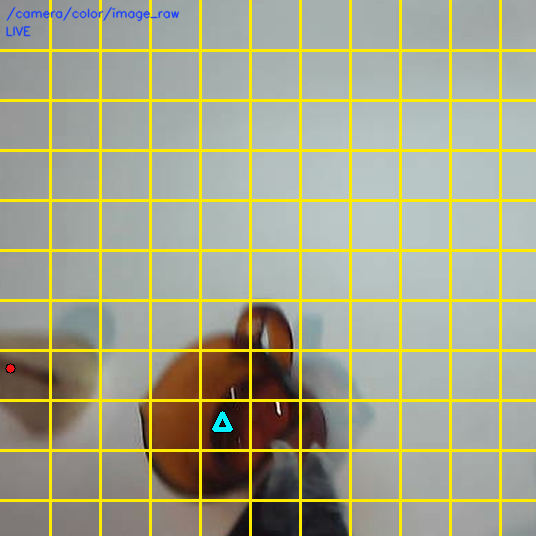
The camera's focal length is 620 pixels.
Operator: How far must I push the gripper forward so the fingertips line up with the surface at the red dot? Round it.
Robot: 15 cm.
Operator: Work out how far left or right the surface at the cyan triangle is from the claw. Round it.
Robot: 6 cm to the left.
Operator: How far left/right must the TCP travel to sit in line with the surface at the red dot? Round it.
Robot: 16 cm to the left.
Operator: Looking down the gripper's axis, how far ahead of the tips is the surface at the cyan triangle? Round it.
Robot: 13 cm.
